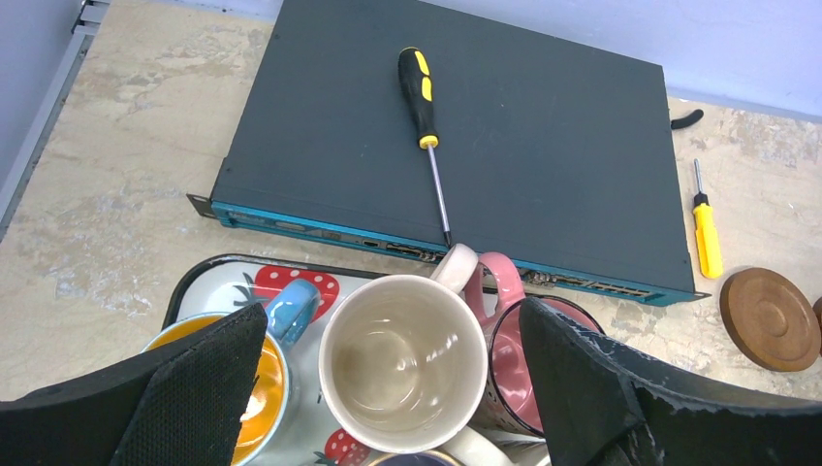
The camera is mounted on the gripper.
<question>If this photo were rotated 90 degrees clockwise, would the orange-inside cup at [264, 408] end up nearer the bottom or top?
A: bottom B: top</question>
<answer>B: top</answer>
<question>If I drag the blue-handled cup at [292, 308] straight away from the pink cup at [506, 412], which way does it move in the image, left or right?
A: left B: right</question>
<answer>A: left</answer>
<question>Were this image turned on its side counterclockwise, would the blue-handled cup at [292, 308] be shown above or below the pink cup at [506, 412]?
A: above B: below</question>
<answer>B: below</answer>
<question>Tearing strips off a print of this image starting at its bottom, which of the blue-handled cup at [292, 308] or the pink cup at [506, 412] is torn away first?
A: the blue-handled cup B: the pink cup</question>
<answer>B: the pink cup</answer>
